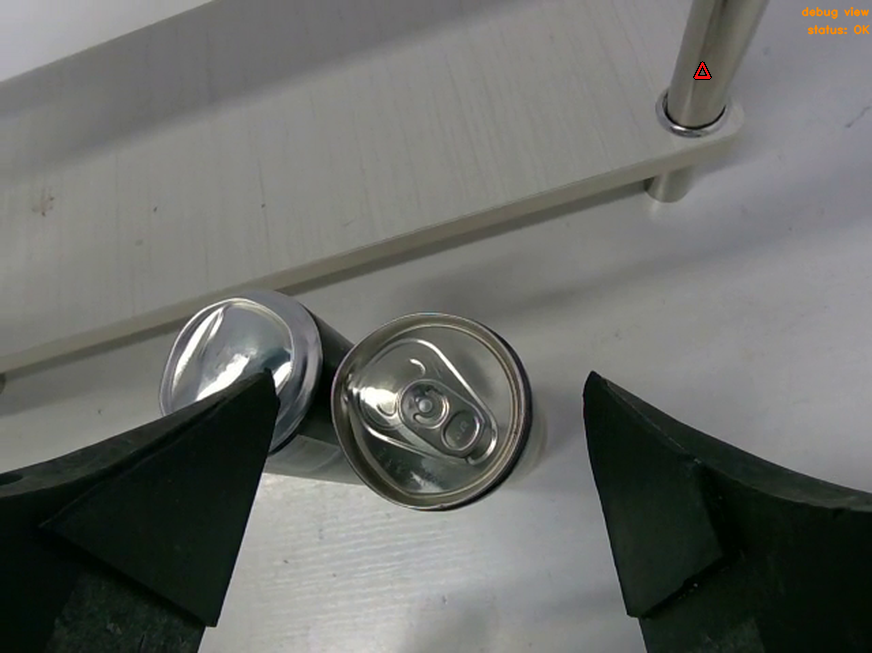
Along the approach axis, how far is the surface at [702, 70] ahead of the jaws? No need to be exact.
About 130mm.
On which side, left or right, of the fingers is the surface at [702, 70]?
Right.
